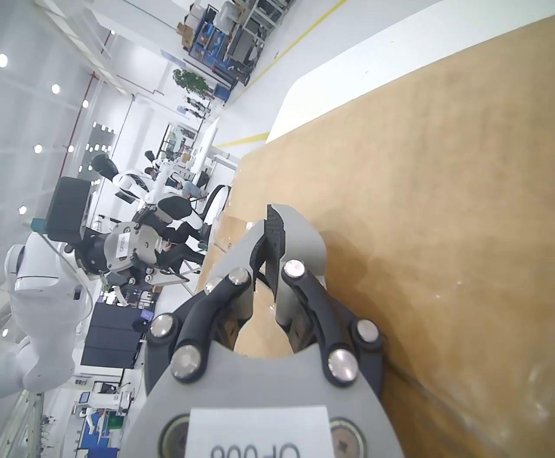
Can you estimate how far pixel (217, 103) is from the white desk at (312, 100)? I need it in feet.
Around 20.3 ft.

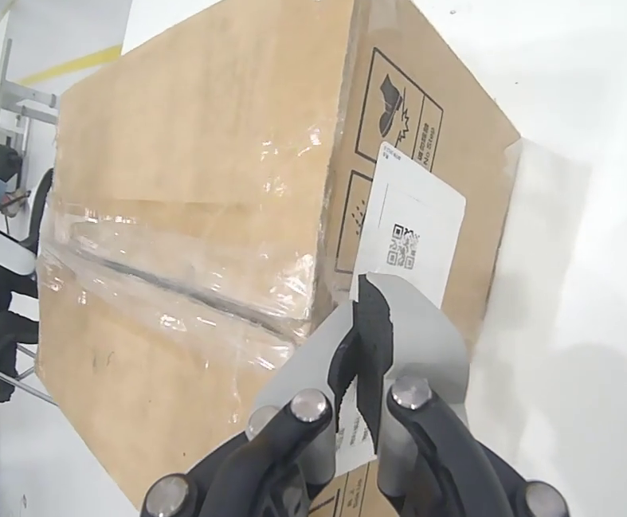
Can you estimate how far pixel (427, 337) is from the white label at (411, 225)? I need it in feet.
Around 0.2 ft.

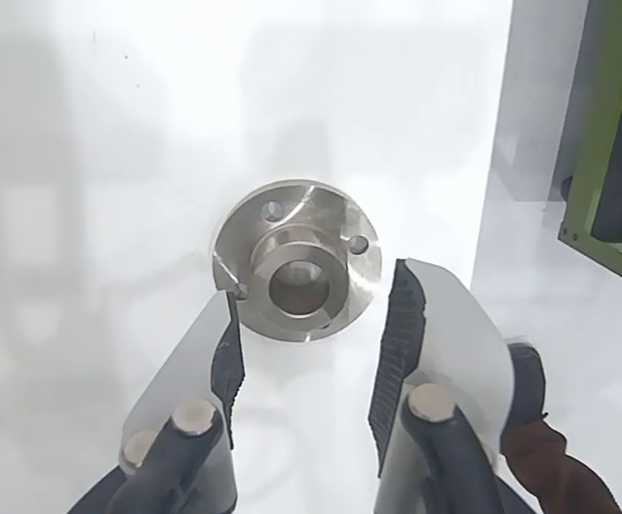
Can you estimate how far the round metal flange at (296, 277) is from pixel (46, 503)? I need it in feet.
Around 0.5 ft.

